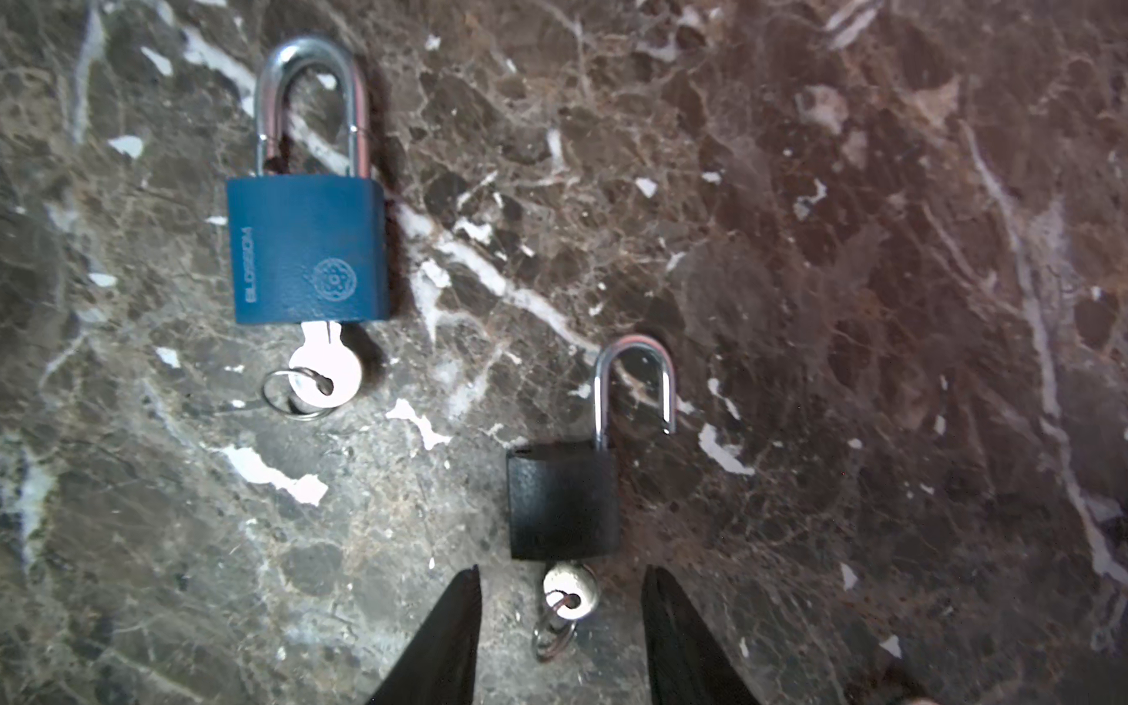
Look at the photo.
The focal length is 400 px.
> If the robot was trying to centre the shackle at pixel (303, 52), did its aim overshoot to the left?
No
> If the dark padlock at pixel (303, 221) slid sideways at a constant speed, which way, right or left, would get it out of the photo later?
Right
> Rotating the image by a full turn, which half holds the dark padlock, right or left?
Left
